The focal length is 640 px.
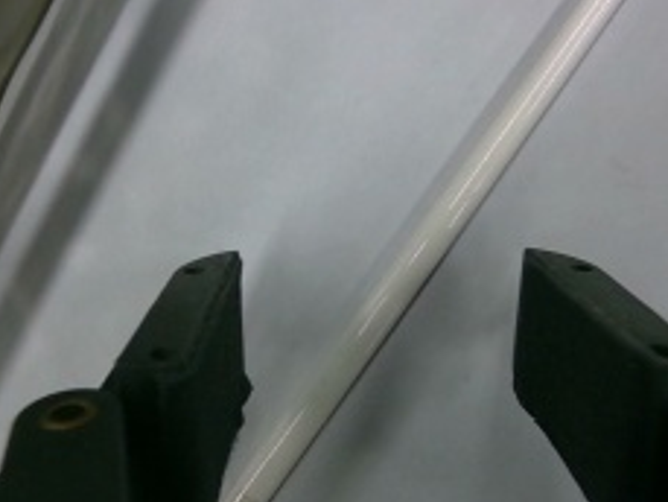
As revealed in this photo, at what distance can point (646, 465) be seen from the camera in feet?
0.227

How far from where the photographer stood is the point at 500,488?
120 mm

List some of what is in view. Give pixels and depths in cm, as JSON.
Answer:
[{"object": "thin white chopstick", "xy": [441, 211], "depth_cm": 11.6}]

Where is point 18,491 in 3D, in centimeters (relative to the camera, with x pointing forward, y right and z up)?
(5.4, -2.7, -2.1)

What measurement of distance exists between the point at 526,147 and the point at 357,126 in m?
0.031

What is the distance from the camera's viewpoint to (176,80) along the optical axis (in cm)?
11.6

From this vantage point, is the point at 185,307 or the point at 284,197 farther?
the point at 284,197

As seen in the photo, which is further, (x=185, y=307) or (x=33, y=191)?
(x=33, y=191)

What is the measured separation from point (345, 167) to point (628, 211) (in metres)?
0.052

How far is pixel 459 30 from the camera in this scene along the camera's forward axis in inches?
4.48

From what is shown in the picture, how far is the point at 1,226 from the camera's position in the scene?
11.9cm

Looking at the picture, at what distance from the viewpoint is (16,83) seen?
114 mm

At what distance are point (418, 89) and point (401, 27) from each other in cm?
1.1

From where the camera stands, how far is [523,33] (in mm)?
114

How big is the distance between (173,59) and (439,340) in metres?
0.071

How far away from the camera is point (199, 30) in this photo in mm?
116

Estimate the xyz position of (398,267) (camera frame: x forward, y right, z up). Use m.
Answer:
(0.117, 0.012, -0.003)
